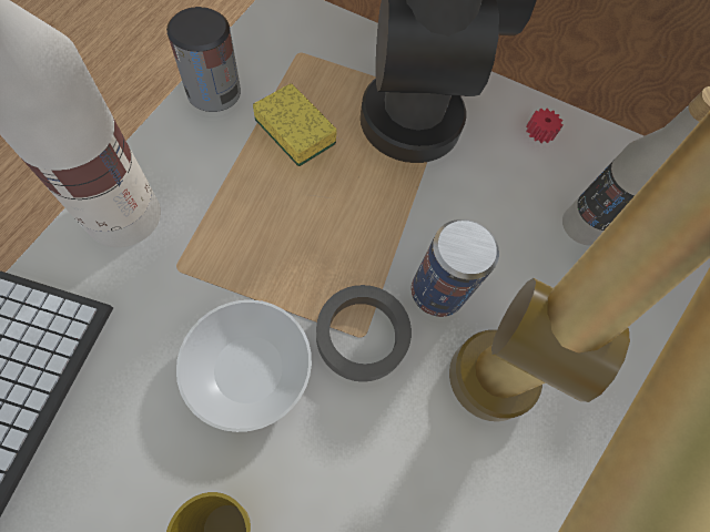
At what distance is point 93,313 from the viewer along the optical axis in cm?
51.8

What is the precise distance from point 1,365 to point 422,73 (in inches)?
21.05

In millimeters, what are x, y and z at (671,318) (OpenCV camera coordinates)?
(389, 65, 592)

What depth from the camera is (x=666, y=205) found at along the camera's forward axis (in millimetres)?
273

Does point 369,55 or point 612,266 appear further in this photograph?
point 369,55

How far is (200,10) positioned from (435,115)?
0.316m

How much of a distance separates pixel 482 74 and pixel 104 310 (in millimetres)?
488

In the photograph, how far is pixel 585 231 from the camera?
60.3cm

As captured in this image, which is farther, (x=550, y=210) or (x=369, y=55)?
(x=369, y=55)

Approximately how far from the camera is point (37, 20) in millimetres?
359

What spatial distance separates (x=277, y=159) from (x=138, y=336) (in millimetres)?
280

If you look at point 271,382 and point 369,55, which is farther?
point 369,55

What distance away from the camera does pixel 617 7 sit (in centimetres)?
77.8

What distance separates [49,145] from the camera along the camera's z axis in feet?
1.314

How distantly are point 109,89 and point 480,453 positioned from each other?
1516 millimetres

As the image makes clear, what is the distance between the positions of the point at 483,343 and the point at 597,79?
0.647m

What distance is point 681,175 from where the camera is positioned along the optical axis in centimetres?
26.3

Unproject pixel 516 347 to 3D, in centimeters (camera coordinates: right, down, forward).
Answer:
(12.4, 6.3, 37.1)

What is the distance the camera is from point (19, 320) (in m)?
0.511

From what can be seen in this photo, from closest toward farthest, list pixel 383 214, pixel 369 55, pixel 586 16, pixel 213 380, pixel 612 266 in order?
pixel 612 266, pixel 213 380, pixel 383 214, pixel 369 55, pixel 586 16

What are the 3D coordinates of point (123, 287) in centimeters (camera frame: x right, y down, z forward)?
(-26.4, 2.5, 55.0)

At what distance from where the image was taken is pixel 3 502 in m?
0.446

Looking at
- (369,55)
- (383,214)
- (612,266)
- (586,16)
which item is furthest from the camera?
(586,16)
